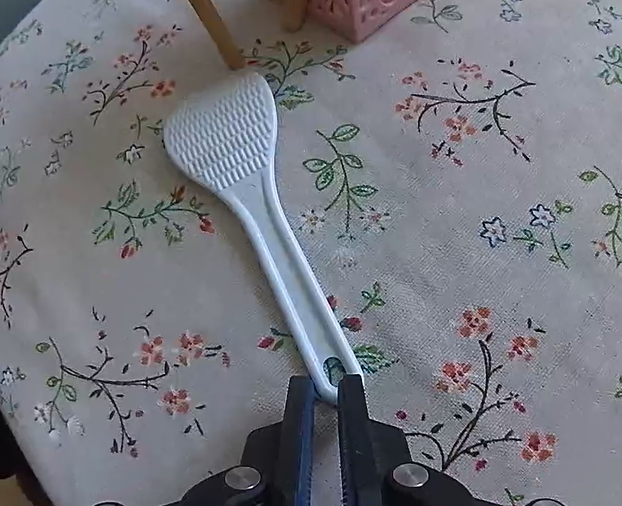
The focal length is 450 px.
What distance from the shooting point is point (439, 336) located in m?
0.133

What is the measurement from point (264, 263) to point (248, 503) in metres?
0.085

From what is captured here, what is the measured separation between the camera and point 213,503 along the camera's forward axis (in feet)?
0.236

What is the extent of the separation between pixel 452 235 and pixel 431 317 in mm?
28

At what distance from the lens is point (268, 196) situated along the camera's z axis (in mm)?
155

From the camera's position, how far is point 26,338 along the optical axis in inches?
6.25

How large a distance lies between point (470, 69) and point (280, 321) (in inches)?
4.76

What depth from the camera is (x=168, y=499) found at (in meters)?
0.132

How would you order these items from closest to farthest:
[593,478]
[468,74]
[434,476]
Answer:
[434,476], [593,478], [468,74]

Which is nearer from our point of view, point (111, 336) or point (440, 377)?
point (440, 377)

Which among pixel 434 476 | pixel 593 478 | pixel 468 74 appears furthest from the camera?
pixel 468 74

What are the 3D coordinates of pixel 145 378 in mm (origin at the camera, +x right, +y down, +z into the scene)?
(-59, 44, 145)

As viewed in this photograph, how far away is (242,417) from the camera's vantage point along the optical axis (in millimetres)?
136

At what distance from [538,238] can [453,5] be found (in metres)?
0.112

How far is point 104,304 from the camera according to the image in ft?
0.516

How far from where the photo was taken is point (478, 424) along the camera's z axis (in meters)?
0.122

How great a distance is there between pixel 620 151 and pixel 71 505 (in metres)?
0.254

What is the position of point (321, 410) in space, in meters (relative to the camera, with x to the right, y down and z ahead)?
(0.003, 0.049, 0.133)

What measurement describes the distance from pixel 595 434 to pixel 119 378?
6.55 inches

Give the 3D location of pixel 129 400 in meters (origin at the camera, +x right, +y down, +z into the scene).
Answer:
(-0.066, 0.052, 0.144)

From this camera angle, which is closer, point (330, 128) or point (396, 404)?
point (396, 404)

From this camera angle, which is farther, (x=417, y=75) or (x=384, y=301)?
(x=417, y=75)

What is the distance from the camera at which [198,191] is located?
16.3 cm
